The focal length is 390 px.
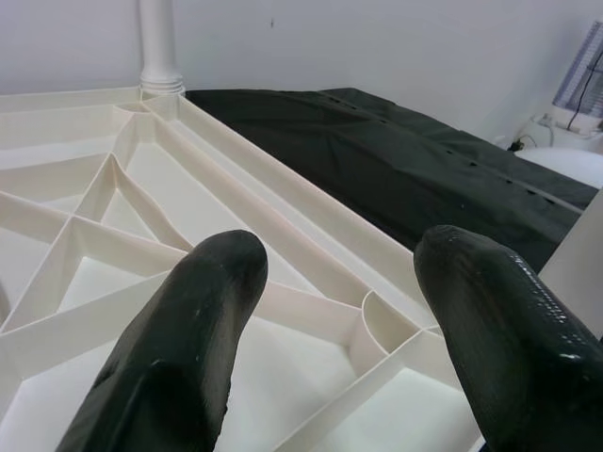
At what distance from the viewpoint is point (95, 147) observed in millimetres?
335

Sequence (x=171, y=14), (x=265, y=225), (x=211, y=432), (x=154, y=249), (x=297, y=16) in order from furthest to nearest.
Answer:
1. (x=297, y=16)
2. (x=171, y=14)
3. (x=265, y=225)
4. (x=154, y=249)
5. (x=211, y=432)

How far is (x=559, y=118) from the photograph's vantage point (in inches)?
40.57

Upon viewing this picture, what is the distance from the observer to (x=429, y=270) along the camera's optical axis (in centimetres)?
9.4

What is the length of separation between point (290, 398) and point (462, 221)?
0.793 ft

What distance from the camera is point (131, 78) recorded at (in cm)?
40.8

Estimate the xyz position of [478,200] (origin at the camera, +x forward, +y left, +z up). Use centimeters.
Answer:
(37.9, -17.1, 2.4)

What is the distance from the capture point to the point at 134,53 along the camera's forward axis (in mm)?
399

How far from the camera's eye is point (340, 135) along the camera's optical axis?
1.521ft

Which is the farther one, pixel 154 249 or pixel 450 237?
pixel 154 249

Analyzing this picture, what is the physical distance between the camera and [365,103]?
1.955 feet

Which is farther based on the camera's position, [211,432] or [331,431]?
[331,431]

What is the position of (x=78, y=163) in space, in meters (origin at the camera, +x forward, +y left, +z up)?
(0.275, 0.164, 0.044)

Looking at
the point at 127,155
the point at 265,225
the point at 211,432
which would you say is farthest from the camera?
the point at 127,155

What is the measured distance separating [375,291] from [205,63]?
38.3 cm

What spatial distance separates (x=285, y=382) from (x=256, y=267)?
0.10m

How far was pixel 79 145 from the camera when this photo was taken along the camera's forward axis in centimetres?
33.3

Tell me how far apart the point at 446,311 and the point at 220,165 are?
0.28 meters

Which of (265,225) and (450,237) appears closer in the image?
(450,237)

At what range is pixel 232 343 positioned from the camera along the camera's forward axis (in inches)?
3.08

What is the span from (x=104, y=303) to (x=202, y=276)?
0.12 meters

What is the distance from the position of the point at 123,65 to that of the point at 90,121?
0.08 metres

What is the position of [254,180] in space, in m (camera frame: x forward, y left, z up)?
(0.325, 0.043, 0.038)
